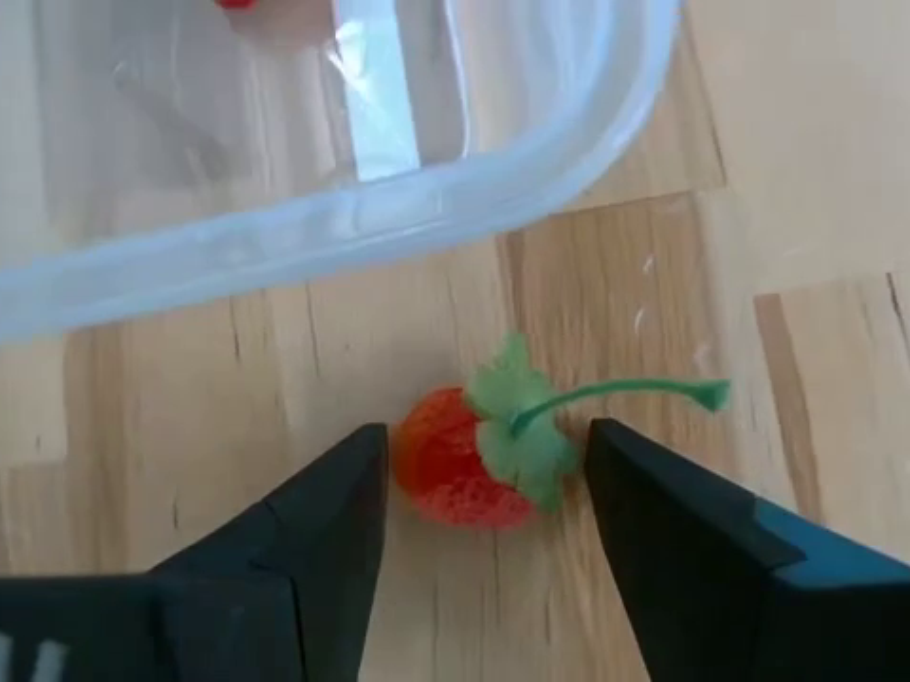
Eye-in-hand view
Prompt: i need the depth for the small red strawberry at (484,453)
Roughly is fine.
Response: Roughly 10 centimeters

